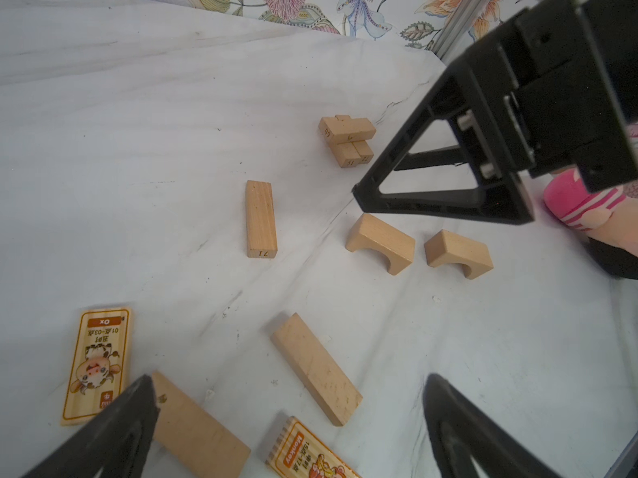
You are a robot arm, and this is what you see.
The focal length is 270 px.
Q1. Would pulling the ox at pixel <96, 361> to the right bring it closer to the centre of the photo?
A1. yes

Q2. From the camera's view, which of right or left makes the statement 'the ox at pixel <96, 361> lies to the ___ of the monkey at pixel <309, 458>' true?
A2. left

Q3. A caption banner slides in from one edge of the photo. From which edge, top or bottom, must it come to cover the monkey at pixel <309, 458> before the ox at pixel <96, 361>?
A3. bottom

